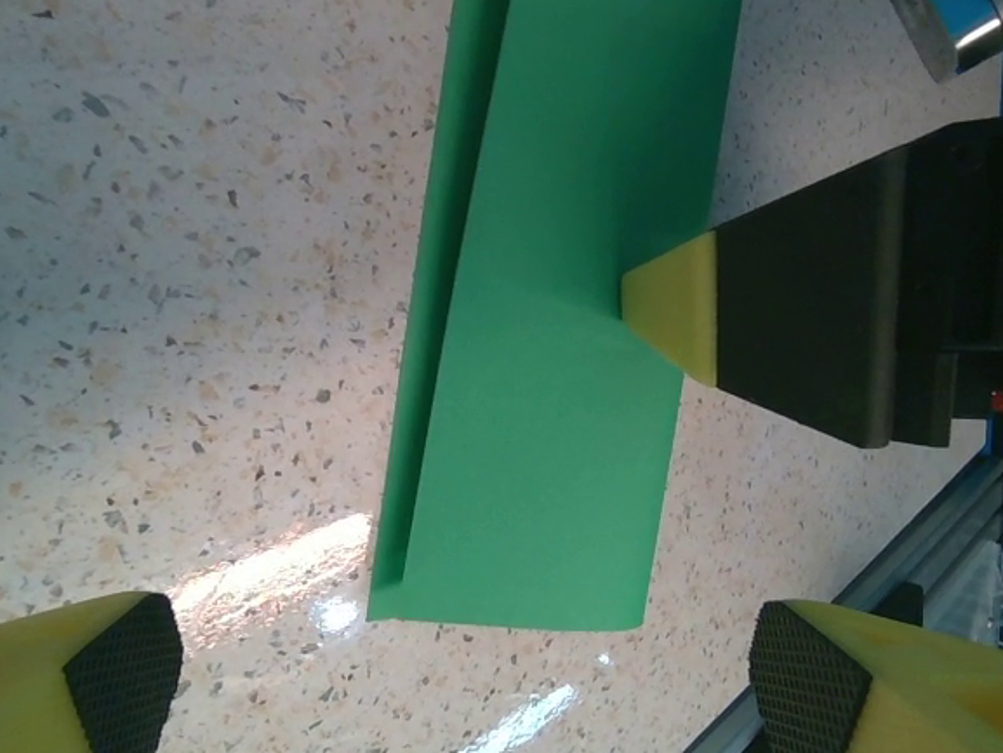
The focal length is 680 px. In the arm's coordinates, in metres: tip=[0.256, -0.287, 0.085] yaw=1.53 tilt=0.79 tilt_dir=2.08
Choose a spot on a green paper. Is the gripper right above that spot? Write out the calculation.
Green paper: pixel (581, 129)
Spot straight below the gripper: (244, 508)
Offset right in the picture ≈ 0.097 m
Offset up in the picture ≈ 0.096 m
Picture right, in the arm's axes = (cos(yaw), sin(yaw)) = (cos(1.53), sin(1.53)) = (0.041, 0.999)
Picture up, in the arm's axes = (-sin(yaw), cos(yaw)) = (-0.999, 0.041)
Move = offset right · picture right + offset up · picture up = 0.097 · (0.041, 0.999) + 0.096 · (-0.999, 0.041) = (-0.092, 0.101) m
Goal = tip + move = (0.256, -0.287) + (-0.092, 0.101) = (0.164, -0.186) m
Length of the move = √((-0.092)² + 0.101²) = 0.137 m
Lined up (within 0.02 m)? 0.137 ≥ 0.02, so no
